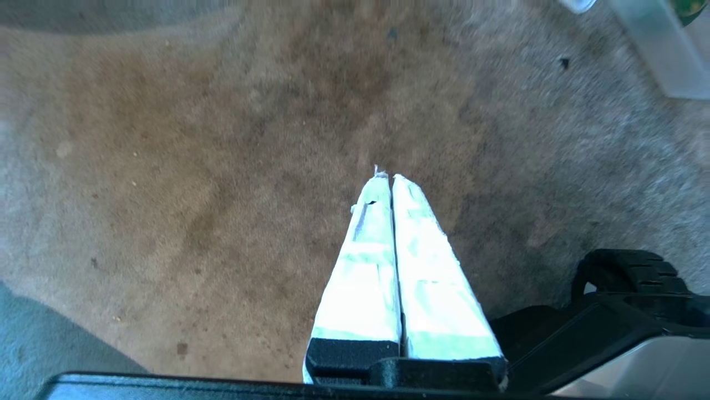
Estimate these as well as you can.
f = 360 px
Say the depth of pixel (x=443, y=163). Give it in centimetres. -> 50.8
Estimate the camera's range to pixel (x=341, y=50). Give it in centimetres. -> 48.1
Camera distance of pixel (x=206, y=244) in centimetres? -> 54.3
What's the depth to pixel (x=227, y=196) in centimetres? -> 52.7
